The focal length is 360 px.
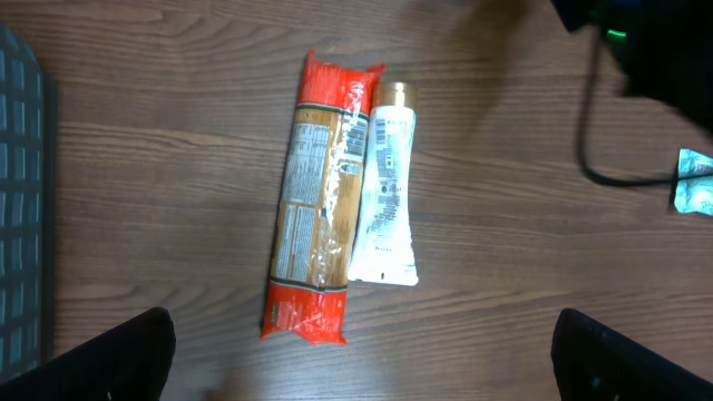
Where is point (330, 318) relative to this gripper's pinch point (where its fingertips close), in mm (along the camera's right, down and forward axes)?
(-27, 84, 271)

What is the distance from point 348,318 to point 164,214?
0.23m

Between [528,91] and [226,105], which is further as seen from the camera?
[528,91]

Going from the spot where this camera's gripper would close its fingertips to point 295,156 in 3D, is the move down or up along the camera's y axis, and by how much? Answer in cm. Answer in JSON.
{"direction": "up", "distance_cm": 8.0}

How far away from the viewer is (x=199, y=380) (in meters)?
0.38

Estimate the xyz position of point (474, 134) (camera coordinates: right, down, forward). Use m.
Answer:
(0.139, -0.081, 0.432)

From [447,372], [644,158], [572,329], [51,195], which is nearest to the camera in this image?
[572,329]

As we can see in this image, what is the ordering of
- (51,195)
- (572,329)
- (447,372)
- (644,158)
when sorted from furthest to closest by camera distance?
(644,158) → (447,372) → (51,195) → (572,329)

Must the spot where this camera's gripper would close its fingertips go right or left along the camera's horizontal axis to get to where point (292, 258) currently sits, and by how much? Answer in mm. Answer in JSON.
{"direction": "left", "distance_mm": 64}

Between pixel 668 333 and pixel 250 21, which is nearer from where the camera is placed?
pixel 250 21

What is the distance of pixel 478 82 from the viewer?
43.2cm

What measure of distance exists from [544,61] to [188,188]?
0.45 metres

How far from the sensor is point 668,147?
48.2 cm

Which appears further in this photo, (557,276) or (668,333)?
(668,333)

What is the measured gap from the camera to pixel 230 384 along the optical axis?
386 millimetres

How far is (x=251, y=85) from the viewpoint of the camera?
0.39 meters

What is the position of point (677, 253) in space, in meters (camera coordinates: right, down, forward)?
(0.436, 0.070, 0.487)

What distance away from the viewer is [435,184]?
424 mm

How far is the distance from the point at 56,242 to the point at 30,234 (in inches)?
2.25

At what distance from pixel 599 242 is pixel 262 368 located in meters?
0.44

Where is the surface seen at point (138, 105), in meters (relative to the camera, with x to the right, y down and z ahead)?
(-0.223, -0.098, 0.366)

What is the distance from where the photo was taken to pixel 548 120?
1.475 ft

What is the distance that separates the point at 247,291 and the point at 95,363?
1.089ft

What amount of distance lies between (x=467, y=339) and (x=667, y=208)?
0.33 metres

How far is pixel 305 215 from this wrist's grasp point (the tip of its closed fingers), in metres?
0.27

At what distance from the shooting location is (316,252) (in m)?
0.36

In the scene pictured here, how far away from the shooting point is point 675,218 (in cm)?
48.6
